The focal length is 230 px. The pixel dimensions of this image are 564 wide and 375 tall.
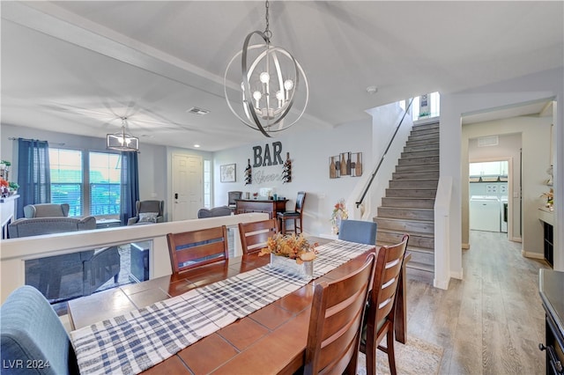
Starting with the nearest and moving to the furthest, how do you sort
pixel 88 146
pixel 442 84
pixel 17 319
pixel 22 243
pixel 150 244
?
pixel 17 319 → pixel 22 243 → pixel 150 244 → pixel 442 84 → pixel 88 146

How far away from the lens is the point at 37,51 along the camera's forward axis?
2.13m

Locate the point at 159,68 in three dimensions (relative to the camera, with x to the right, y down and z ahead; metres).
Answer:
(-1.22, -1.19, 2.32)

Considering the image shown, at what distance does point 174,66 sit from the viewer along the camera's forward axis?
2.29 metres

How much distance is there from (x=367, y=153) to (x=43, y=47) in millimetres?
4414

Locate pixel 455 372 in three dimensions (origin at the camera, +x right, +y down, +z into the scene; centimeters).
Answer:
(121, 130, 163)

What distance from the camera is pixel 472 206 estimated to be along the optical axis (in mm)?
6895

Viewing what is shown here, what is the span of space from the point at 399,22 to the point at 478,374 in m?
2.64

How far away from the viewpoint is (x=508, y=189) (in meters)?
4.97

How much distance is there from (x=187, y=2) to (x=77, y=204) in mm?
5850

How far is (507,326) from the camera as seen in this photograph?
2.13 metres

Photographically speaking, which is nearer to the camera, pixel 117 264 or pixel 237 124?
pixel 117 264

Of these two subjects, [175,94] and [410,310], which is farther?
[175,94]

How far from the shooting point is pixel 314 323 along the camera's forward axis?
733 millimetres

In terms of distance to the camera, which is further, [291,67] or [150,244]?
[291,67]

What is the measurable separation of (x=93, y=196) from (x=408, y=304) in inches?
268

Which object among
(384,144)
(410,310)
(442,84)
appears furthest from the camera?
(384,144)

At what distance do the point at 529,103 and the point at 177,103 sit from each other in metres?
4.60

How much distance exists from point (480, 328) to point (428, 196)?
7.42 ft

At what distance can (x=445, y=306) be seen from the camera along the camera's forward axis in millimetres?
2469

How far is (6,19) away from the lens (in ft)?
5.56

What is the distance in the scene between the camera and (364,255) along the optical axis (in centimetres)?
178

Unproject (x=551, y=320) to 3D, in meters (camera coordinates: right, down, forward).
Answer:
(1.00, 0.50, 0.87)
